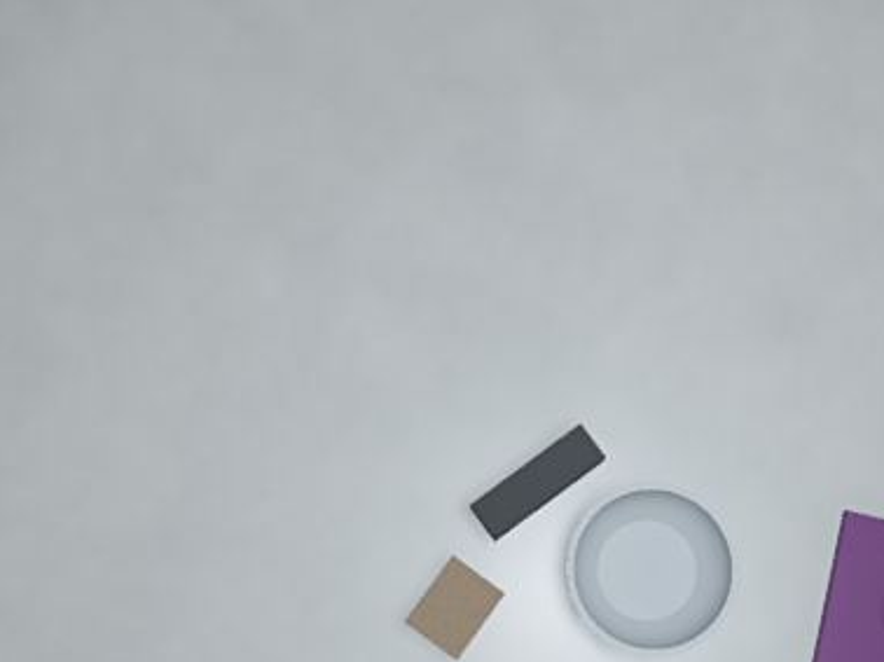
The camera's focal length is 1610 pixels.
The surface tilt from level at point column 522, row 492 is 0 deg.
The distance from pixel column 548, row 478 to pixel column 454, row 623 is 10.8 cm.
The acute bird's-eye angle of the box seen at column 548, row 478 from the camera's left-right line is 36 deg.
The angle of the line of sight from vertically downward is 10 deg.
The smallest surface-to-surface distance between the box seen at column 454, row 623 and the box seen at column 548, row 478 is 2.2 cm.
